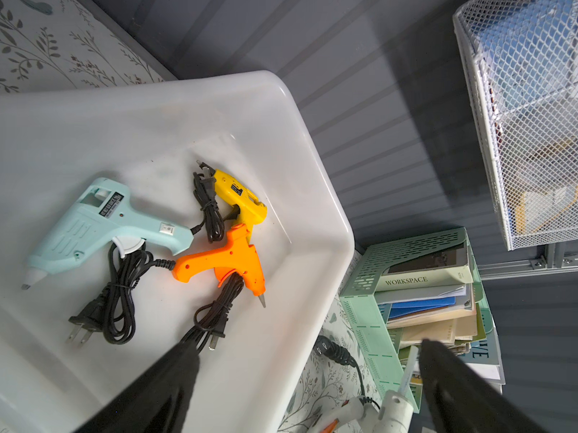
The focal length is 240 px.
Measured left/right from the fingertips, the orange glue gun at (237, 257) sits 9.4 cm to the left.
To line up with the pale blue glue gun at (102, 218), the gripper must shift left.
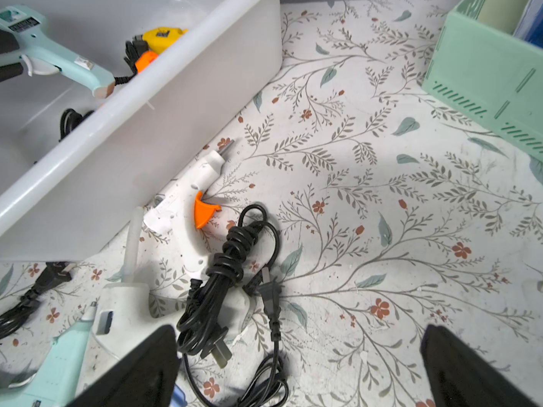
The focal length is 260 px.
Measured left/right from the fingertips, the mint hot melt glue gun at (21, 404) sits 25.2 cm to the left.
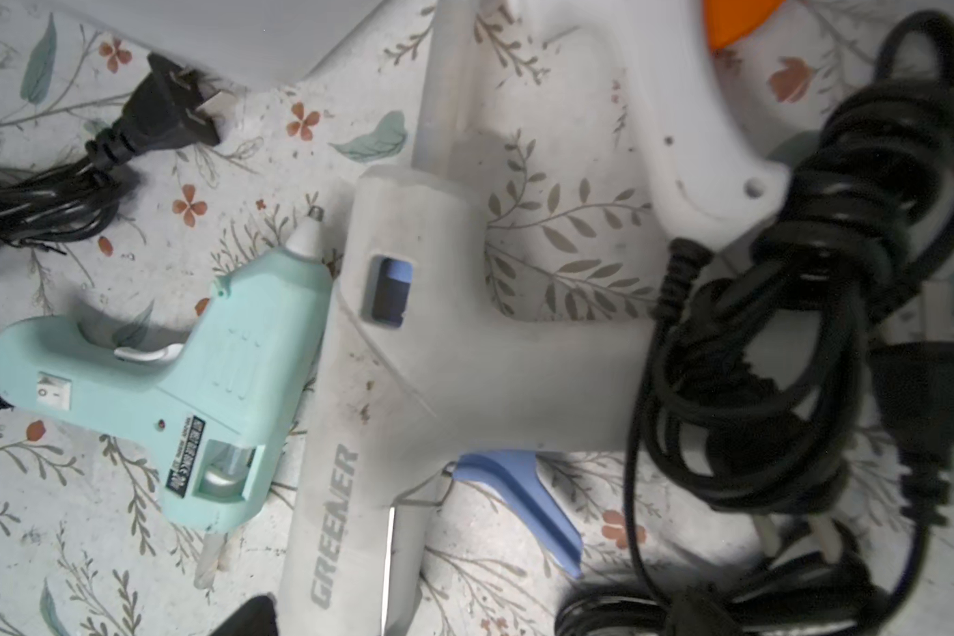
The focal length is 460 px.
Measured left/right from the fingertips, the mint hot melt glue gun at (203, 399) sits 9.5 cm to the left.
